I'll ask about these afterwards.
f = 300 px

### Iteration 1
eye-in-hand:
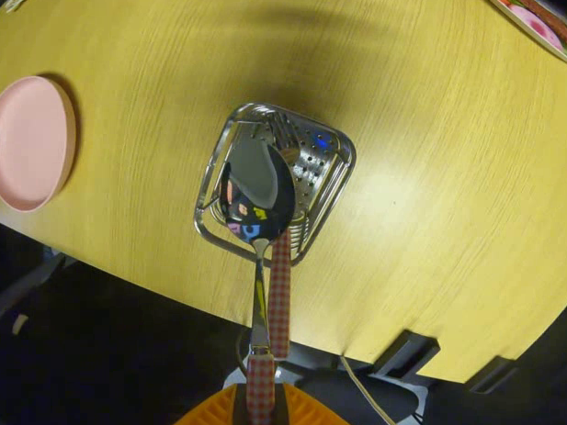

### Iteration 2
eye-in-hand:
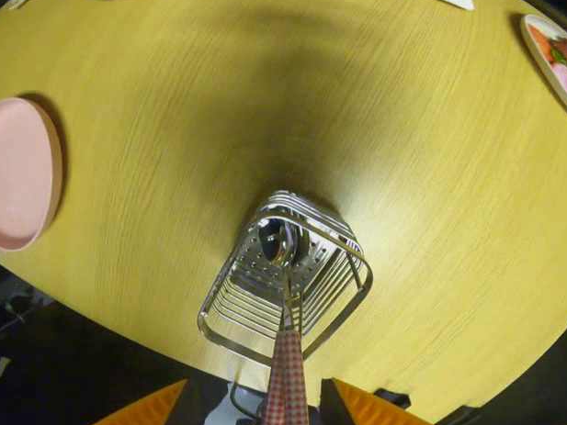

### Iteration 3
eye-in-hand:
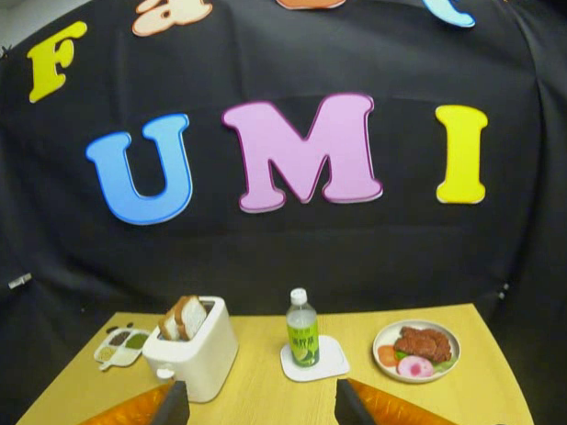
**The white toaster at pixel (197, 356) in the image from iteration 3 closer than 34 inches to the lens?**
Yes

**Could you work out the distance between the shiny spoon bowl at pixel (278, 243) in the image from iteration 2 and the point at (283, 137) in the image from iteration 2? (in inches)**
About 3.8 inches

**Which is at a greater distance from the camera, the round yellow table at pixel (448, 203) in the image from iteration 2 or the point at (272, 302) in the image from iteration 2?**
The point at (272, 302) in the image from iteration 2

